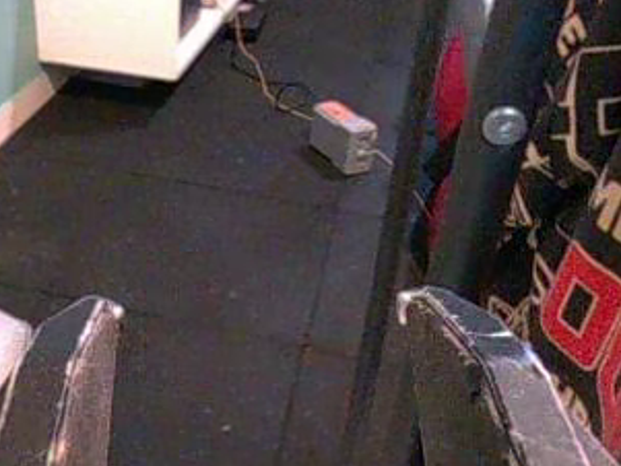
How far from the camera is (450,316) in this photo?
101 millimetres

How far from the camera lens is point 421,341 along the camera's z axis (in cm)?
10.7

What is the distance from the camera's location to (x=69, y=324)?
92 mm

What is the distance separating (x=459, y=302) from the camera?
0.107 m

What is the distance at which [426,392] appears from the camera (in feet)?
0.344

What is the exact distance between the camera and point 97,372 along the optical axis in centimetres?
9.6

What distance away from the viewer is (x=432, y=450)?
103 mm

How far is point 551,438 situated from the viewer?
3.15 inches

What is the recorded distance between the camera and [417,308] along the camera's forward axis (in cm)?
11.0
